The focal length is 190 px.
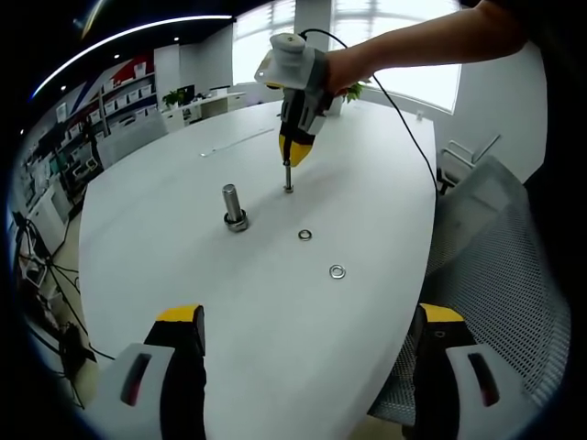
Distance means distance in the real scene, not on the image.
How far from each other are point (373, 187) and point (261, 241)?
0.254m

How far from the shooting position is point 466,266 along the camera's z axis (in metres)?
0.186

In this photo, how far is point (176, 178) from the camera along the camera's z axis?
400 millimetres

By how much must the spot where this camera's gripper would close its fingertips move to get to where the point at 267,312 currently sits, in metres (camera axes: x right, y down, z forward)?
(-0.041, 0.033, 0.072)

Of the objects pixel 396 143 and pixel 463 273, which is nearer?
pixel 463 273

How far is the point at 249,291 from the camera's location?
20.4cm

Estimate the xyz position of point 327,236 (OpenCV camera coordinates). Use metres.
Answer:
(0.035, 0.016, 0.273)

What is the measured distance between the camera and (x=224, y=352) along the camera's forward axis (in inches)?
5.87

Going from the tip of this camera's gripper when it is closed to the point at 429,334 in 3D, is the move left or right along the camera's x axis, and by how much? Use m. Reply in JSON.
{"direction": "right", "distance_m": 0.057}

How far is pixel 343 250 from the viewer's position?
25.3 centimetres

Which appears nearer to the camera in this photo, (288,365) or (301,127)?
(288,365)

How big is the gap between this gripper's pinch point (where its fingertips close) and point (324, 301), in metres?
0.089

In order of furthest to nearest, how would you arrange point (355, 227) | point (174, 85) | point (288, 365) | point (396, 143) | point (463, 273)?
1. point (174, 85)
2. point (396, 143)
3. point (355, 227)
4. point (463, 273)
5. point (288, 365)

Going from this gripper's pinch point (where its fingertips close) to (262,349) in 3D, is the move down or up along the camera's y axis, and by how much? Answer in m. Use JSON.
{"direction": "down", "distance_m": 0.062}

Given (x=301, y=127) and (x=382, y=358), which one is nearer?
(x=382, y=358)

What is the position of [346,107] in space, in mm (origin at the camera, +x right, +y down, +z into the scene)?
(321, -869, 1230)

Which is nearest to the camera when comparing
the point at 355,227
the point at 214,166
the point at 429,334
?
the point at 429,334

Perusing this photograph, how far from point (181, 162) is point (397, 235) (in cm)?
58.0

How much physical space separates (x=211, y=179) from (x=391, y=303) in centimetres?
41.2

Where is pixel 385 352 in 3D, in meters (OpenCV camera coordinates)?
(0.084, 0.129, 0.152)

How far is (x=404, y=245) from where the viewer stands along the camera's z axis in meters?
0.262

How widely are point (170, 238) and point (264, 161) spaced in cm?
29.0

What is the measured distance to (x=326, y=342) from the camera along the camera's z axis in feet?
0.540

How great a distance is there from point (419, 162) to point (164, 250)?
69.1 cm

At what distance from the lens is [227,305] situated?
0.619ft

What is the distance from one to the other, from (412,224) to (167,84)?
473.2 centimetres

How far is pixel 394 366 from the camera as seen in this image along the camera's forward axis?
5.67 inches
